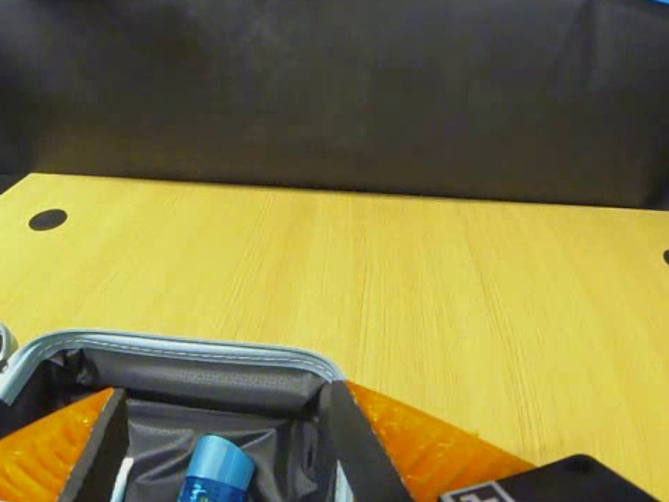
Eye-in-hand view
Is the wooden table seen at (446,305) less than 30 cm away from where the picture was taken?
No.
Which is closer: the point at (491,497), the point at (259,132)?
The point at (491,497) is closer to the camera.
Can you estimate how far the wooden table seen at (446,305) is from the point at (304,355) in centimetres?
21.6 cm or so.
